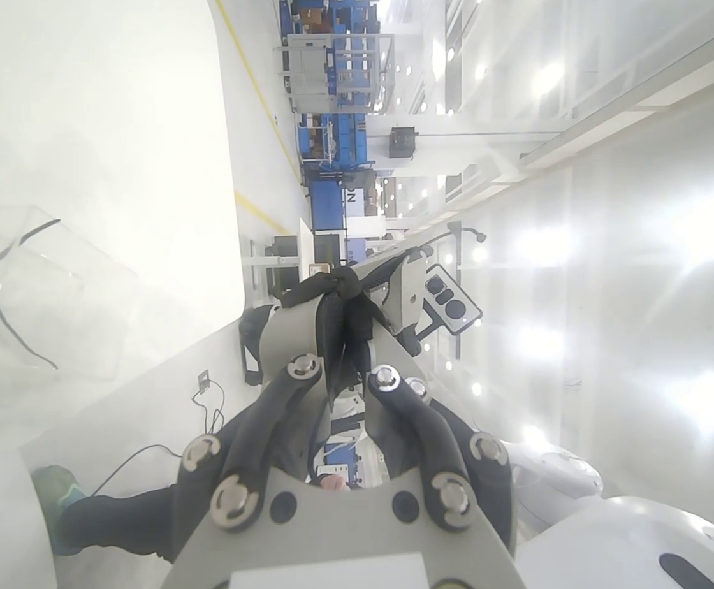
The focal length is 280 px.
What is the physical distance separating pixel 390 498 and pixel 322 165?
21.324 ft

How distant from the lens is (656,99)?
334.9cm

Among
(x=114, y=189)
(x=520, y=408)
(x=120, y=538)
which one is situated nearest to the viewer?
(x=114, y=189)

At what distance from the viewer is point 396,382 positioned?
9.0 cm

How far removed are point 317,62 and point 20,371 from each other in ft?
18.55

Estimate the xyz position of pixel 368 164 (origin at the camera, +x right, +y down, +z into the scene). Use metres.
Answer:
(0.216, -2.583, 5.790)

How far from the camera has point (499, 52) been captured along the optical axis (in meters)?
5.05

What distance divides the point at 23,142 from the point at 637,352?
4.76 meters

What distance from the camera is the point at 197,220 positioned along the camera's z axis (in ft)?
1.45

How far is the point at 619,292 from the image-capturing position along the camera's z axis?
3551 millimetres

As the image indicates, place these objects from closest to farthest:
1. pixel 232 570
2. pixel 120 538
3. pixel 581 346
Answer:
1. pixel 232 570
2. pixel 120 538
3. pixel 581 346

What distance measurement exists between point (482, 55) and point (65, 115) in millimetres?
7059

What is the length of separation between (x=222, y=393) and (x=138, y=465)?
767mm

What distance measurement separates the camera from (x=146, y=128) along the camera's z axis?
0.34 m

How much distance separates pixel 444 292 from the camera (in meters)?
0.27

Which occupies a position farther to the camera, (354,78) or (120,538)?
(354,78)

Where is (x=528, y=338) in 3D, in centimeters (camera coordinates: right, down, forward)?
(275.5, 73.1, 461.0)

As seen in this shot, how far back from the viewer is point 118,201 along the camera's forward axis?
285 millimetres

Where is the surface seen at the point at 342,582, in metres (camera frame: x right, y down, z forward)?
(-0.003, 0.051, 0.048)

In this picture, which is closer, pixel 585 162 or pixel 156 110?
pixel 156 110

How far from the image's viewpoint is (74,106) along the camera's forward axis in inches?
9.59

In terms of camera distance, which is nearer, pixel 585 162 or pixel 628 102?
pixel 628 102

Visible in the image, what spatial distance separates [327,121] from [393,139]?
4.153ft
